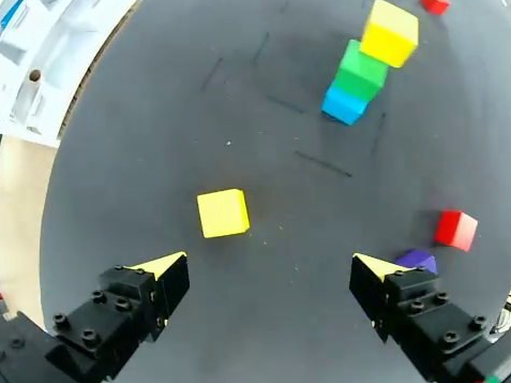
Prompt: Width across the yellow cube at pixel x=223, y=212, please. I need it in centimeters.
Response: 3.2 cm

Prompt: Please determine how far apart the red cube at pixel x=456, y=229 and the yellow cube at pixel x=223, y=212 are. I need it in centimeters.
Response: 19.5 cm

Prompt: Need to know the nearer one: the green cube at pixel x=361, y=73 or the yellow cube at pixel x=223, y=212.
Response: The green cube

